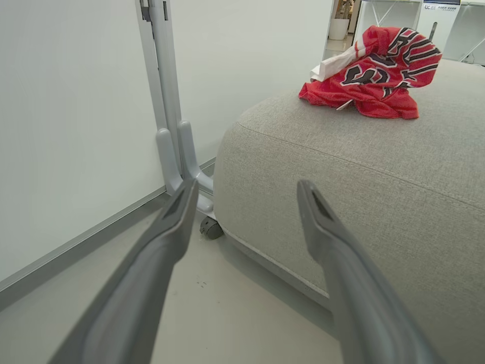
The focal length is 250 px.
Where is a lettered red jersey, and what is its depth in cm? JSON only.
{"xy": [371, 75], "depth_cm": 33.9}
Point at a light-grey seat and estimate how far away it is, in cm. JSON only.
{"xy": [396, 192], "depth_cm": 27.9}
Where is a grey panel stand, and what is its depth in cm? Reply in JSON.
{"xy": [168, 101], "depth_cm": 59.9}
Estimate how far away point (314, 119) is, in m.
0.372
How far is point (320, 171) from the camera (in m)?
0.325
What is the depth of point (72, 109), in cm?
43.1
